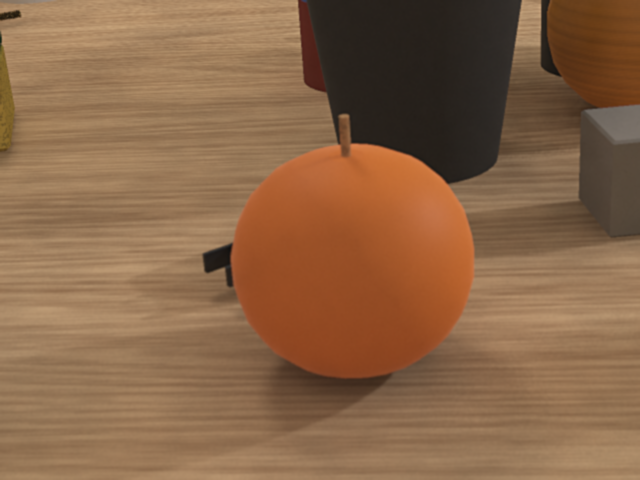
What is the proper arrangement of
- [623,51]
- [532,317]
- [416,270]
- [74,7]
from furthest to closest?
[74,7] → [623,51] → [532,317] → [416,270]

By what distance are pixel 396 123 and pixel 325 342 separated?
14.5cm

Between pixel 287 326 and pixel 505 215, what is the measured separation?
0.438 ft

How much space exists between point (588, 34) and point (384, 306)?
208mm

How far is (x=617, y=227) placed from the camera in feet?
1.17

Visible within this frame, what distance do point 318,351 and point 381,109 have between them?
145mm

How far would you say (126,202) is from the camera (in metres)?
0.41

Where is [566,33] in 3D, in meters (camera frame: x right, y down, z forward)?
(0.095, -0.079, 0.439)

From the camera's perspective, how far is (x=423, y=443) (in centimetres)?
26.6

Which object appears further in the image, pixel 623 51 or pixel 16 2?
pixel 16 2

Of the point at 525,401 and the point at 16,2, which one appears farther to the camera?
the point at 16,2

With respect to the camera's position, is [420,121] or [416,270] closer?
[416,270]

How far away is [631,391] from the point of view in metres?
0.28

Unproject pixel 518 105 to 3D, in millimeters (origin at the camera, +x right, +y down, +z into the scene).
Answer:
(84, -57, 484)

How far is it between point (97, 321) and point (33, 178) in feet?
0.43

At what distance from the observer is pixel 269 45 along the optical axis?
602 millimetres

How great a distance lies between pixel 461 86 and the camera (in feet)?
1.28

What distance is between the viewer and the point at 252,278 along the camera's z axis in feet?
0.90

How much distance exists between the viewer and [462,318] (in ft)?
1.04

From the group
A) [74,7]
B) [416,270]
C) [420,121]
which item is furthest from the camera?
[74,7]

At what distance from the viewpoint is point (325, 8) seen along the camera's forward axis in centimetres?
38.9

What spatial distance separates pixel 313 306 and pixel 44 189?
0.653ft

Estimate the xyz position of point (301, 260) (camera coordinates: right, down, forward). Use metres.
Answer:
(-0.004, 0.005, 0.264)
